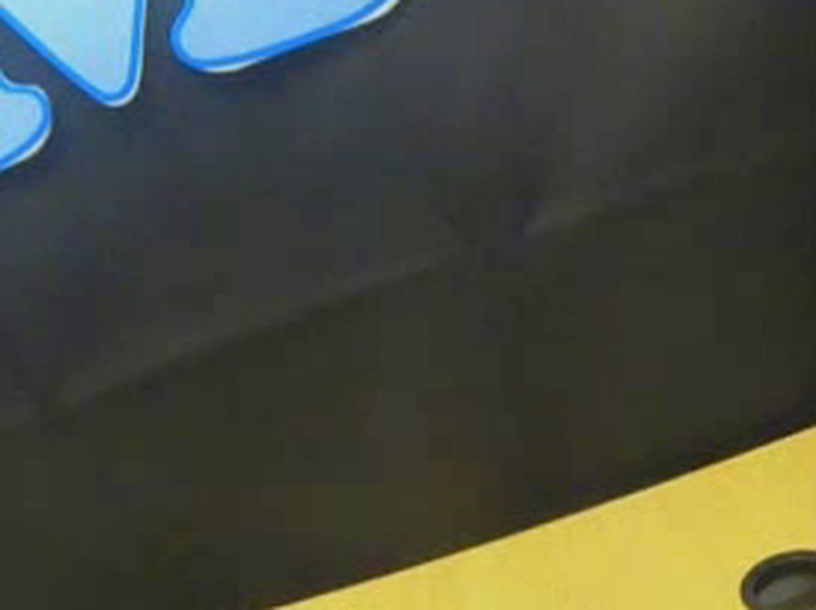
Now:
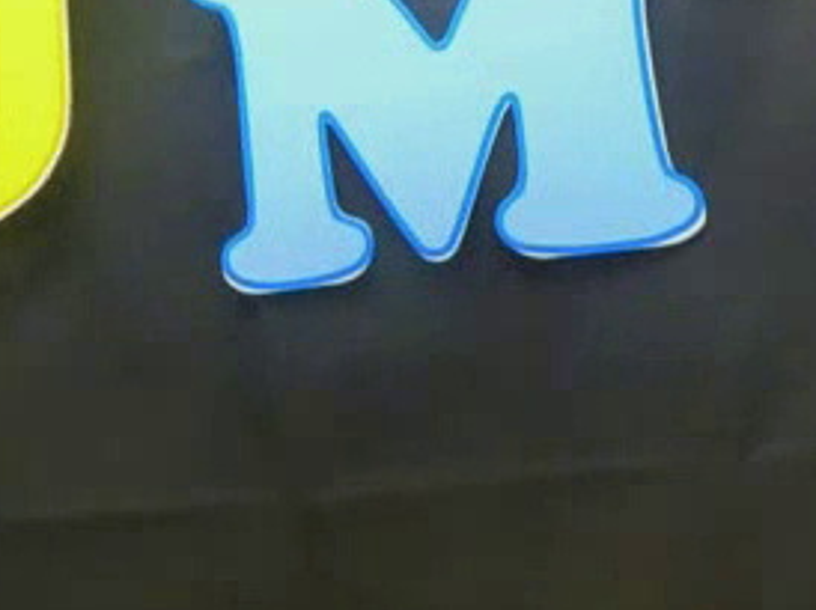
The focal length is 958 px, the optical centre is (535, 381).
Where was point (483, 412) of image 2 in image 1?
[210, 259]
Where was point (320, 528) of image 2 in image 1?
[82, 433]
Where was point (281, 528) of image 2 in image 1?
[44, 443]
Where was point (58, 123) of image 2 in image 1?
out of view
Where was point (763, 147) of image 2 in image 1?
out of view
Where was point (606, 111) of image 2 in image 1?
out of view
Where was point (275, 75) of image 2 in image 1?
out of view
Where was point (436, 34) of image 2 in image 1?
out of view
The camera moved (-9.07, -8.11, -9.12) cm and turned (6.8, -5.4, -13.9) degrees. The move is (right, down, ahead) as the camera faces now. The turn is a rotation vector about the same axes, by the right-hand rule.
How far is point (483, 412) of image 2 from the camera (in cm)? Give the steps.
Match in image 1: (210, 259)
Lens distortion: too large to triangulate
Depth ~ 67.3 cm
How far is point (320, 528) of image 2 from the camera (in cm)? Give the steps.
Match in image 1: (82, 433)
Lens distortion: too large to triangulate
Depth ~ 68.8 cm
